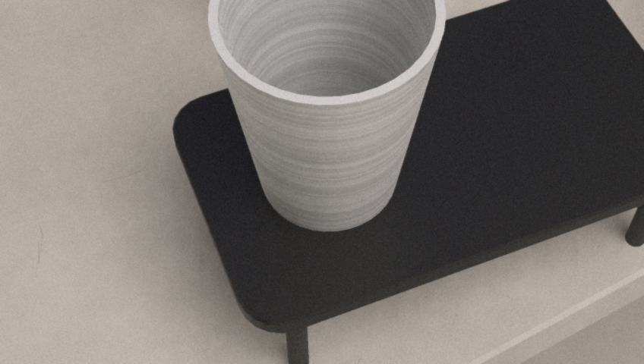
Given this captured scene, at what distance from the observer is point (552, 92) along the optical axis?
0.43 metres

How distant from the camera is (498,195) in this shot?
1.331 ft

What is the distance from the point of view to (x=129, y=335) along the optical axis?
0.44 metres

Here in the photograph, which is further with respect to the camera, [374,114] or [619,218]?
[619,218]

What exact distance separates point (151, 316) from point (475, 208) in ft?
0.47

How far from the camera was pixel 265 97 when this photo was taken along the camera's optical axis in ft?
1.05

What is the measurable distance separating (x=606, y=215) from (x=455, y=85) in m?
0.08

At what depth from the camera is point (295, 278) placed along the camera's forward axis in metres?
0.39

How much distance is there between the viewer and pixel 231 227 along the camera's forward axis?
1.310ft

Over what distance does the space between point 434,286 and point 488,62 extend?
0.10 meters

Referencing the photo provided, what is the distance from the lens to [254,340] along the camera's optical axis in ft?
1.44

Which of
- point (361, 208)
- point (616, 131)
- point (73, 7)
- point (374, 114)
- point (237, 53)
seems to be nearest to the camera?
point (374, 114)

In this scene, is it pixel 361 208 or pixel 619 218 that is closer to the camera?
pixel 361 208

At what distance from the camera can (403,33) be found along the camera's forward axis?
1.208ft

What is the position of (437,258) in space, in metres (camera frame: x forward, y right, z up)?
(0.391, 0.042, -0.028)

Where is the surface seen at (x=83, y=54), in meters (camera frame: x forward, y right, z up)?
(0.525, -0.116, 0.062)

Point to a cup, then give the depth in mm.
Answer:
(327, 137), 333 mm

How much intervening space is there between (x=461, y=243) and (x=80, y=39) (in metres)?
0.24
